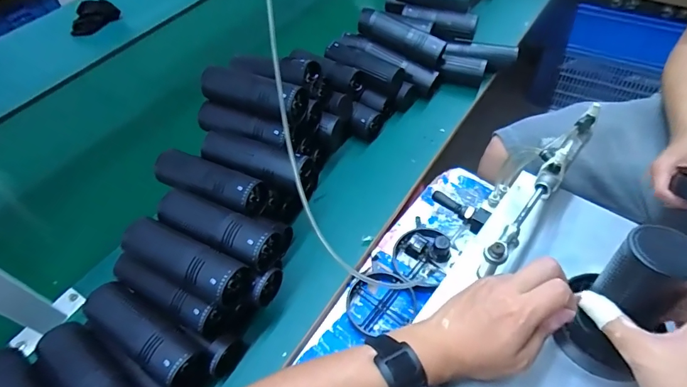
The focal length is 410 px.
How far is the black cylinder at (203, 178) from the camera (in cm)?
56.6
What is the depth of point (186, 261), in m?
0.465
